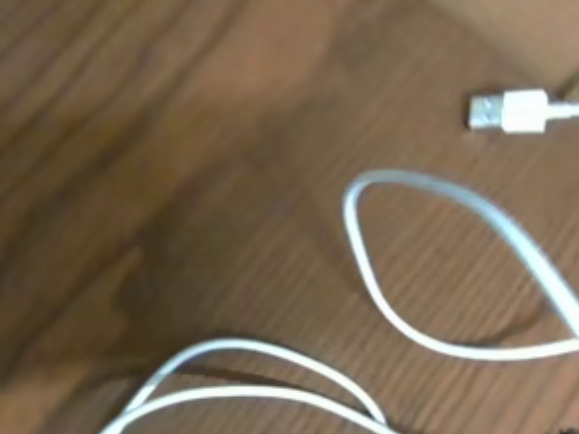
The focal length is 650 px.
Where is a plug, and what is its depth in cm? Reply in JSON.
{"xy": [514, 109], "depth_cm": 24.6}
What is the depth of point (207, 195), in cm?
22.6
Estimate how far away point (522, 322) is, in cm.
22.8
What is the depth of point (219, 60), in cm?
24.3
